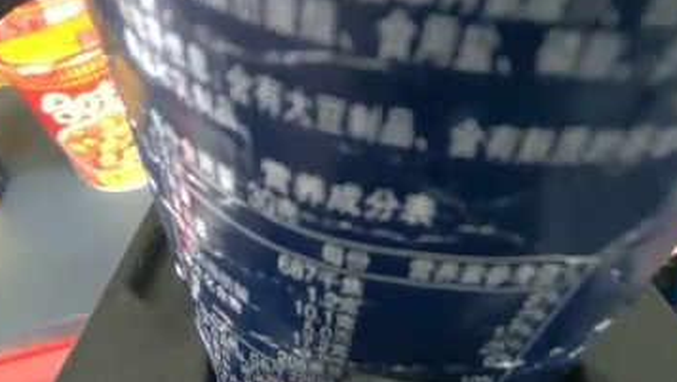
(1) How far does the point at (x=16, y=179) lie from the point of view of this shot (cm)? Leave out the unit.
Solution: 39.7
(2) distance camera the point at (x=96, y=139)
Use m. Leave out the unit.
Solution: 0.342
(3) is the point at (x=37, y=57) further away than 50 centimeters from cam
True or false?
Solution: false
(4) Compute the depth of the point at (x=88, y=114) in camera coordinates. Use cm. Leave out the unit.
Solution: 32.7
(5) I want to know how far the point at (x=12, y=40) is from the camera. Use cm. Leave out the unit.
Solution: 31.6
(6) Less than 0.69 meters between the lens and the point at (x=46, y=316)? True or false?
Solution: true
